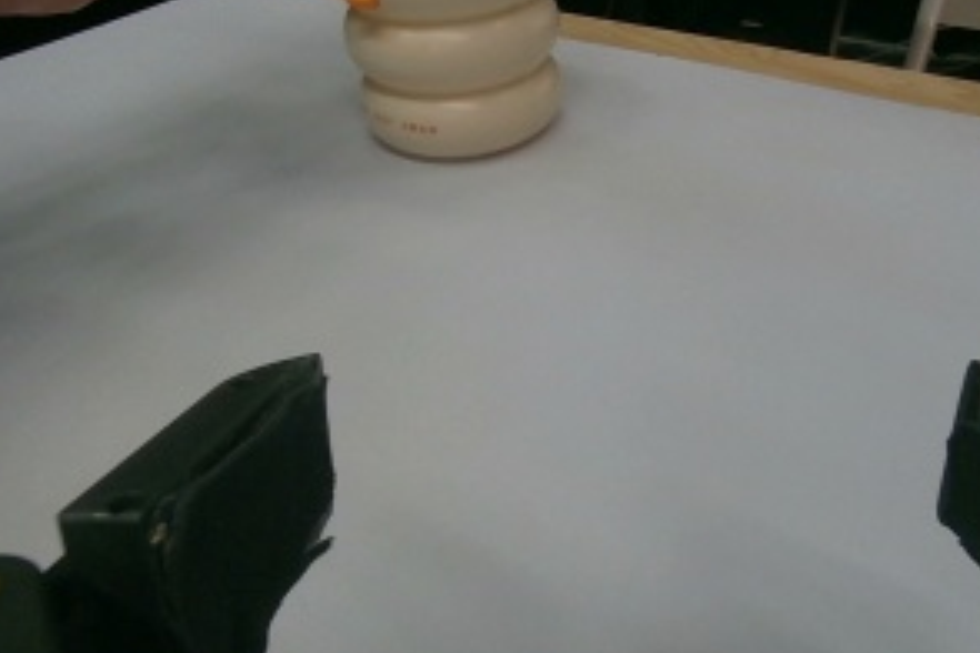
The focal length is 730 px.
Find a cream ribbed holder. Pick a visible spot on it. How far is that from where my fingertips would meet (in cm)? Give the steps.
Where the fingertips would meet: pixel (619, 398), depth ≈ 11.2 cm
Cream ribbed holder: pixel (451, 14), depth ≈ 30.4 cm
Ahead = object depth - fingertip depth = 30.4 - 11.2 = 19.2 cm
Right of the fingertips ≈ -5.5 cm
Down from the fingertips ≈ -15.0 cm
Straight-line distance = sqrt(ahead^2 + right^2 + down^2) = sqrt(19.2^2 + (-5.5)^2 + (-15.0)^2) = 25.0 cm
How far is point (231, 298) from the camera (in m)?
0.28
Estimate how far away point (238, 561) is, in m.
0.07
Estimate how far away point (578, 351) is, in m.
0.25
